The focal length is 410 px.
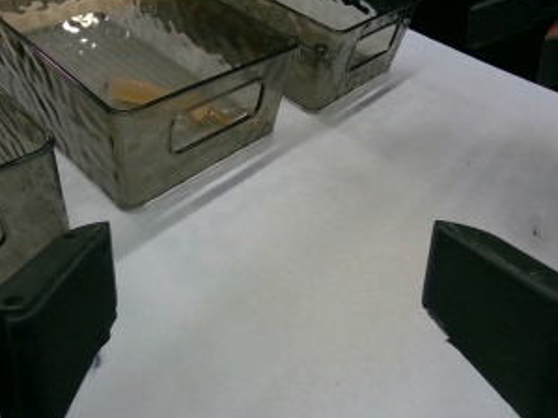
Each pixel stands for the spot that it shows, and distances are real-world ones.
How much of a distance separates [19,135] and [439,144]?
33.3 centimetres

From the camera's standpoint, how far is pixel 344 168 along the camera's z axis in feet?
1.077

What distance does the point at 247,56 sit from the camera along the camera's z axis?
1.058ft

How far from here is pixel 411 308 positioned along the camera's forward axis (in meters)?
0.250

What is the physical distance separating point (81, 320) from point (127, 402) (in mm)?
128

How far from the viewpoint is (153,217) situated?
10.01 inches

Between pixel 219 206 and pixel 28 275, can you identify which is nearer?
pixel 28 275

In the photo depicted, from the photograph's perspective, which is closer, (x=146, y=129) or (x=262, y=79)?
(x=146, y=129)

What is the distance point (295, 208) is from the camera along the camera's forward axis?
0.941 feet

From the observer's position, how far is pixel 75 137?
24.4cm

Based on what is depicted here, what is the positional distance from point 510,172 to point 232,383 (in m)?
0.307

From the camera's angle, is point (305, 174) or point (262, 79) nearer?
point (262, 79)

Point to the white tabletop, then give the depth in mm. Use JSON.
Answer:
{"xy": [348, 222], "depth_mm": 288}

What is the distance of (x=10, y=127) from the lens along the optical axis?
207 millimetres

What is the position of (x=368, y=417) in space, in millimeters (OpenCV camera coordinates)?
(43, 102, 200)

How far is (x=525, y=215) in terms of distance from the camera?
13.19 inches

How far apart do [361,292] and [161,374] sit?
125mm

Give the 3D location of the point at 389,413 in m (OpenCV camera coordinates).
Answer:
(0.054, 0.101, 0.204)
